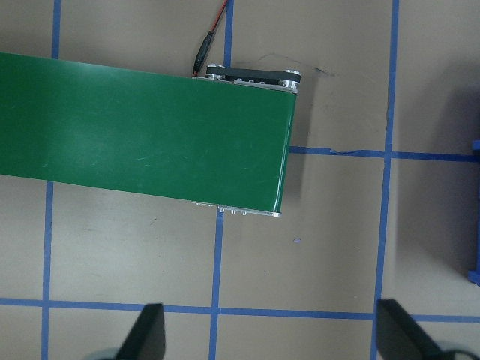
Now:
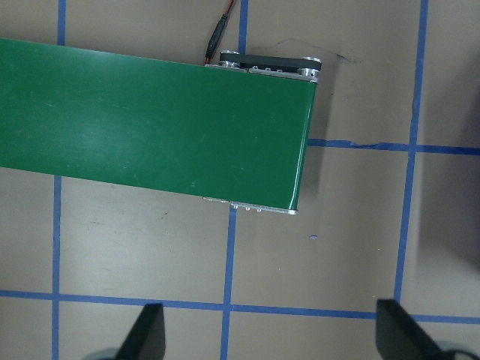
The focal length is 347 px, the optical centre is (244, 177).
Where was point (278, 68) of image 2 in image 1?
[261, 80]
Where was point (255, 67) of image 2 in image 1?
[239, 79]
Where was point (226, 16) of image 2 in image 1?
[212, 32]
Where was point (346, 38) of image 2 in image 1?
[324, 53]
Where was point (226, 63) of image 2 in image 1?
[213, 75]
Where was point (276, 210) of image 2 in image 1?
[261, 213]
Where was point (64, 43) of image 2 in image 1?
[58, 57]
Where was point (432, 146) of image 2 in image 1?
[406, 153]
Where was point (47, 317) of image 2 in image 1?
[37, 324]
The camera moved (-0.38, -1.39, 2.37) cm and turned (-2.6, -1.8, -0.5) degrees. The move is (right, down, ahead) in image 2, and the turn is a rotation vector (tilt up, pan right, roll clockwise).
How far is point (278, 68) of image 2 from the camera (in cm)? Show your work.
Match in image 1: (261, 80)
Lens distortion: small
With the camera's turn undone = (261, 80) rotated by (2.6, 1.8, 0.5) degrees = (273, 63)
Disparity in x = 273 - 278 = -5 px, too small to triangulate
Depth by eye ≈ 41.3 cm
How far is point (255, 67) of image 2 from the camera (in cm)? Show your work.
Match in image 1: (239, 79)
Lens distortion: small
With the camera's turn undone = (239, 79) rotated by (2.6, 1.8, 0.5) degrees = (251, 62)
Disparity in y = 62 - 67 = -5 px, too small to triangulate
Depth by eye ≈ 40.7 cm
